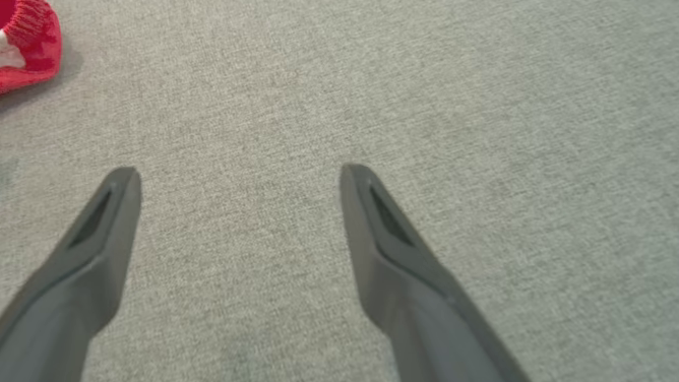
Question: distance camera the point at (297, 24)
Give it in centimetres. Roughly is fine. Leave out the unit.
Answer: 23

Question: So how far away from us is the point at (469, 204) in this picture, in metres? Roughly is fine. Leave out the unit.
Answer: 0.18

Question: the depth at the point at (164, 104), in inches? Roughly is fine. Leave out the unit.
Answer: 8

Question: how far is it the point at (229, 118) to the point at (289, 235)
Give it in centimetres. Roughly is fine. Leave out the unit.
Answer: 6

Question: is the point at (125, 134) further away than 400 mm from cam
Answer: no

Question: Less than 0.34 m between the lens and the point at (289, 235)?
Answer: yes

